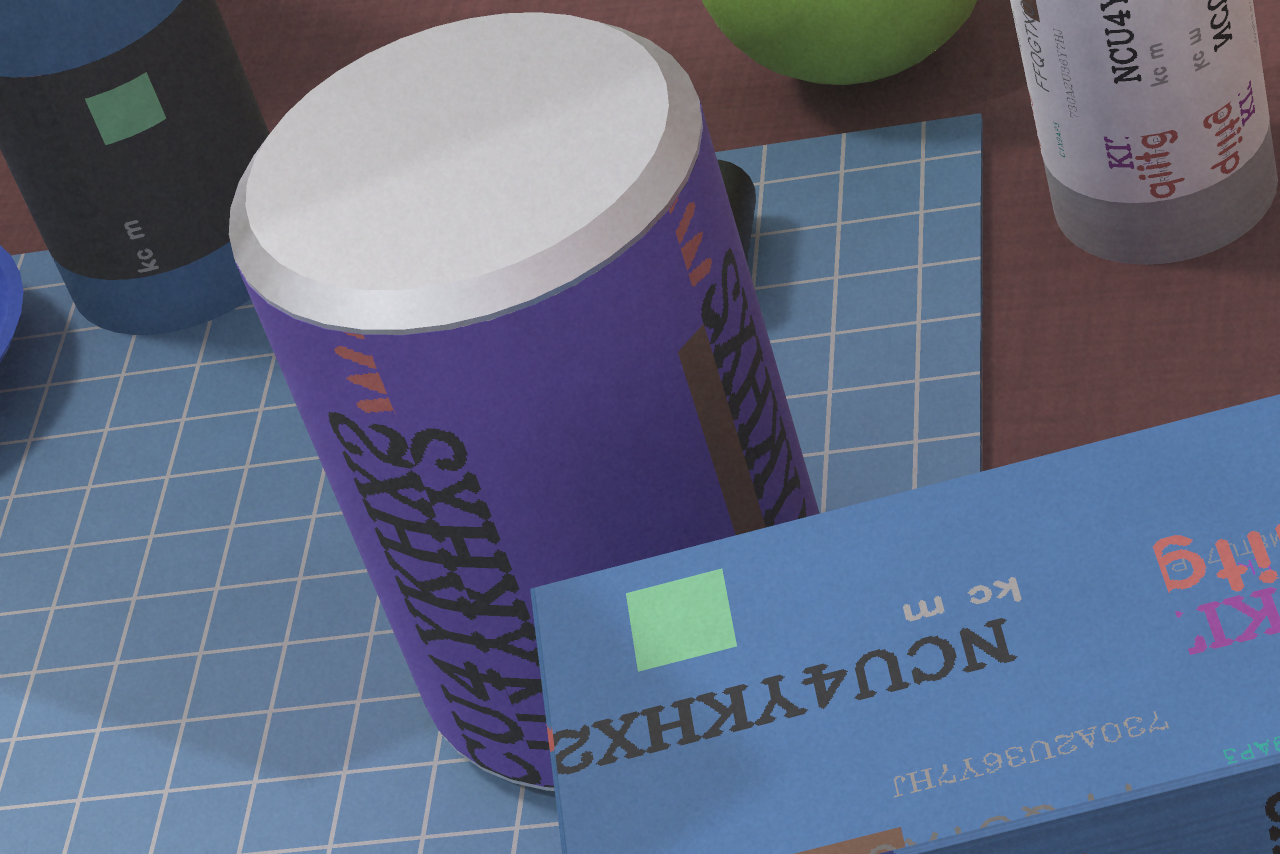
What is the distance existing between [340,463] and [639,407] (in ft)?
0.162

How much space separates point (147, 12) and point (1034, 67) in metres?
0.168

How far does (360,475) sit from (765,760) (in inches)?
4.47

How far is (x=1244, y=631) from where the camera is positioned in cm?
38.6

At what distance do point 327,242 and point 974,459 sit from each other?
0.475 feet

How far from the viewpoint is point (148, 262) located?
0.632m

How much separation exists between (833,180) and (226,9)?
0.587ft

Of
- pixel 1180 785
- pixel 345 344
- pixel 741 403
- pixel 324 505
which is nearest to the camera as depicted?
pixel 1180 785

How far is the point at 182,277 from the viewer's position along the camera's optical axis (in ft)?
2.085

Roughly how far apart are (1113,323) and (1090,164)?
0.096 feet

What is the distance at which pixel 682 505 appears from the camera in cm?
48.3

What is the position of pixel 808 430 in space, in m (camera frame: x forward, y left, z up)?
(0.575, -0.031, -0.001)

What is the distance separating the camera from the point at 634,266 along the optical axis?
456 mm

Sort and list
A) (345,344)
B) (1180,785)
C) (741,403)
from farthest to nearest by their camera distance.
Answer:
(741,403) → (345,344) → (1180,785)

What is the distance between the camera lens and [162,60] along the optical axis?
0.608m

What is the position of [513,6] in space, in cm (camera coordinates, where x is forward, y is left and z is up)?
(70.6, 2.8, 9.4)

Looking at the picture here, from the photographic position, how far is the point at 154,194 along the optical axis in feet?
2.041

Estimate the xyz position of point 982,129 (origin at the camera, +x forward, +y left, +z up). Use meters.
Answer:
(0.631, -0.068, 0.059)

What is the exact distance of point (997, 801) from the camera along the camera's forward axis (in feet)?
1.235

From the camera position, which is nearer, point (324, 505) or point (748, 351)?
point (748, 351)

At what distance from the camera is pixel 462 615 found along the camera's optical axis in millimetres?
494

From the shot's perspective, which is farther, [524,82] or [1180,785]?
[524,82]
